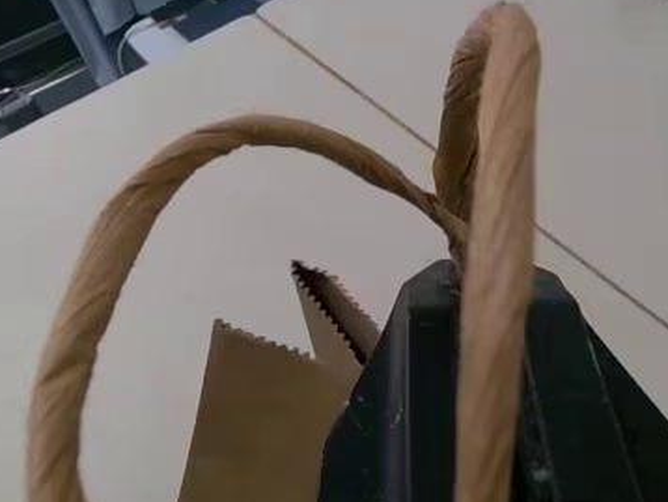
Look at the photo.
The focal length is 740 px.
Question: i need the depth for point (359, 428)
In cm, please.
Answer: Roughly 6.7cm

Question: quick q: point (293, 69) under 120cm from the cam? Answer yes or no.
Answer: Yes

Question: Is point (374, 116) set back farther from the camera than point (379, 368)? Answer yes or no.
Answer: Yes

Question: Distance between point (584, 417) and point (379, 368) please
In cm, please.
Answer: Roughly 1.9cm

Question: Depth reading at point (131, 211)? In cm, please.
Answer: Roughly 7.5cm

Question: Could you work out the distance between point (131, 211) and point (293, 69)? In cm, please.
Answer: Roughly 47.4cm

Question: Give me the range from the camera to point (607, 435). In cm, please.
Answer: Roughly 6.2cm

